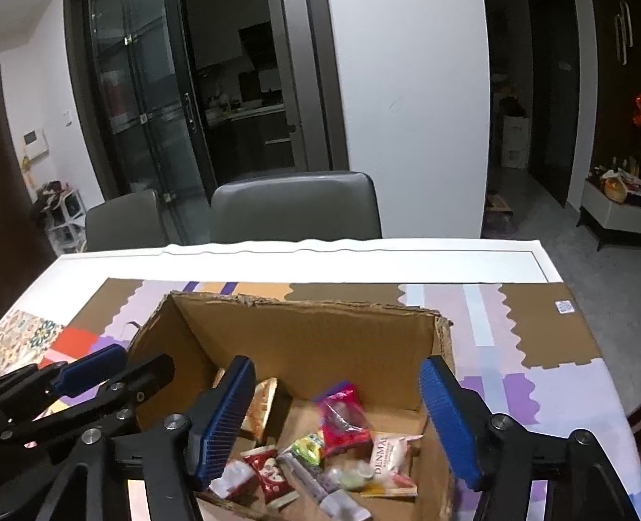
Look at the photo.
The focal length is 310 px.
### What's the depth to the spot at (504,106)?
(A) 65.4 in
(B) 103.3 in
B

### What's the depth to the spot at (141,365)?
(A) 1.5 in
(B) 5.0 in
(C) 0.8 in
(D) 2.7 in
B

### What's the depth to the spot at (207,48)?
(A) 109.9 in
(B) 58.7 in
A

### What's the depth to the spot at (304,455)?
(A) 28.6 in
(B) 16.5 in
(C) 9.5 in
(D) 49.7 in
C

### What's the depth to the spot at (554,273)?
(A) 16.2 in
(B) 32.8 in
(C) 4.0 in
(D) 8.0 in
A

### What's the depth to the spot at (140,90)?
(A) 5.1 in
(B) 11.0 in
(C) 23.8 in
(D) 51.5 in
D

